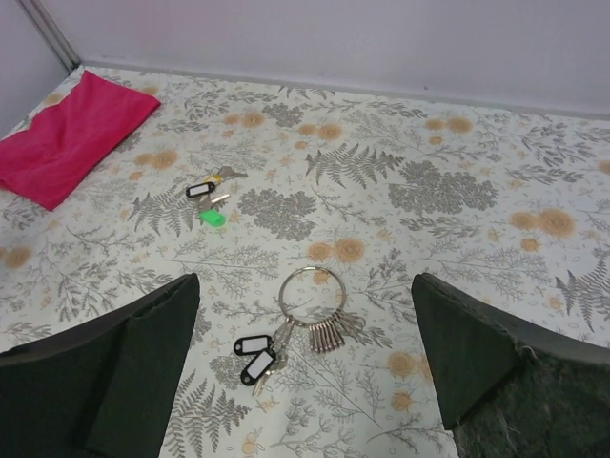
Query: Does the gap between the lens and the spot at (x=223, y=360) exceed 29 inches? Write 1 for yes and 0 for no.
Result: 0
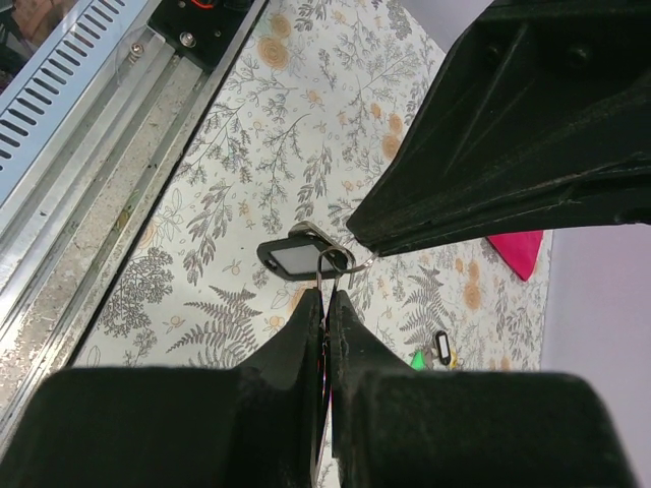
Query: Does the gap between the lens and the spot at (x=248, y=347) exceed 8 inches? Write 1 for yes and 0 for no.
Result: 1
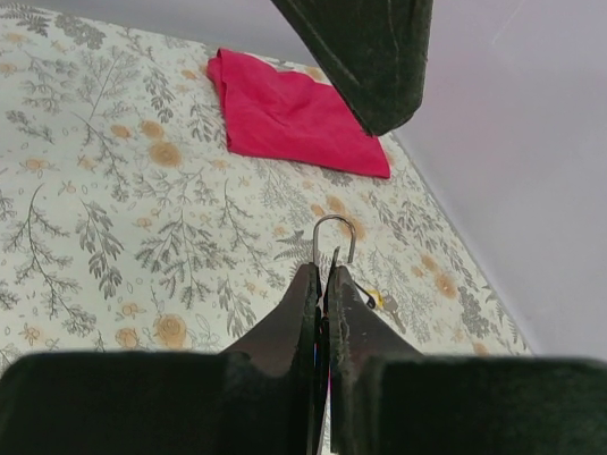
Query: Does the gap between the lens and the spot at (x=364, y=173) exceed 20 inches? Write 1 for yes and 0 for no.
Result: 1
